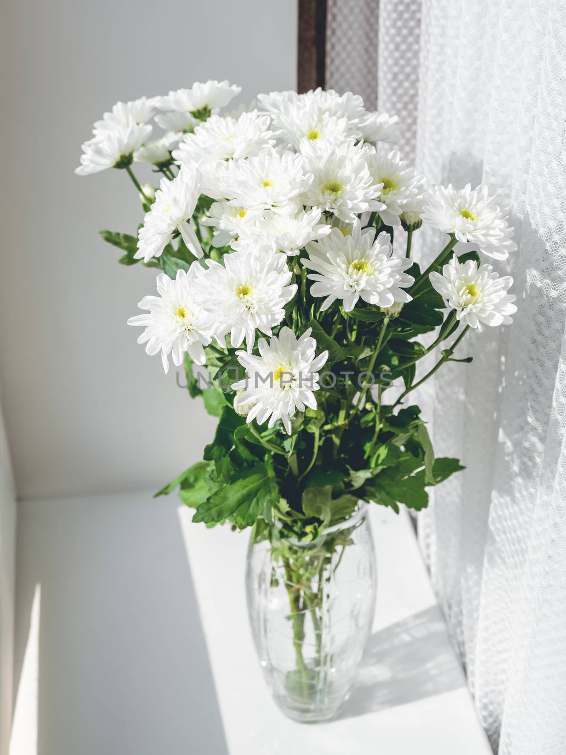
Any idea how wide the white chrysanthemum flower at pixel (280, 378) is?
Maybe 8.0 cm.

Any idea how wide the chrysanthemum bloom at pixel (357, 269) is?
Maybe 8.2 cm.

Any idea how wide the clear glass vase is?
Maybe 11.6 cm.

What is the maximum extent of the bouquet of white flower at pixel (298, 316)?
It's 48.2 cm long.

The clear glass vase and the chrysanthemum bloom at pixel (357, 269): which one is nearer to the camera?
The chrysanthemum bloom is nearer.

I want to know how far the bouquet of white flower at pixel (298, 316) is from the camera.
That's 87.4 cm.

